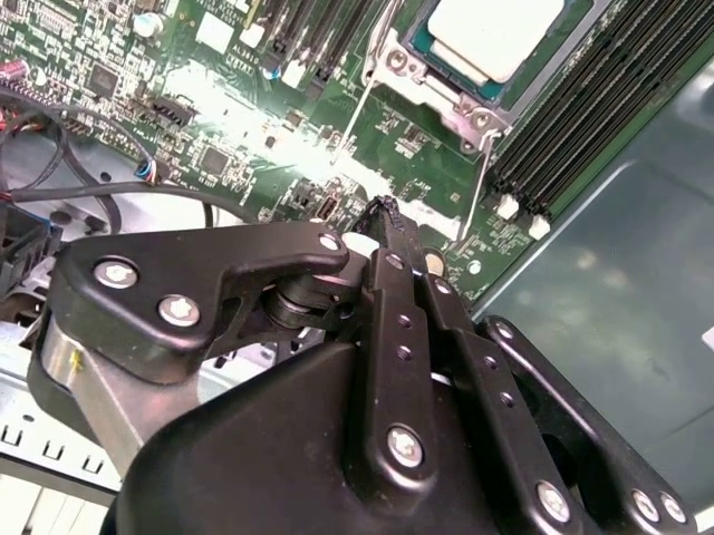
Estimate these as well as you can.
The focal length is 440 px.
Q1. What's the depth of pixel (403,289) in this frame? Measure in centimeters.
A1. ~11.5 cm.

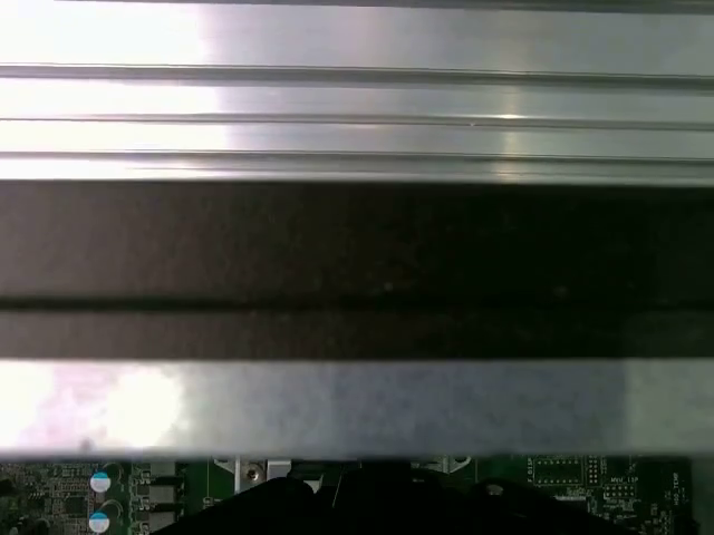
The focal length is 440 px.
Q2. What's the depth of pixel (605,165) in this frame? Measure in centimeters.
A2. ~20.5 cm.

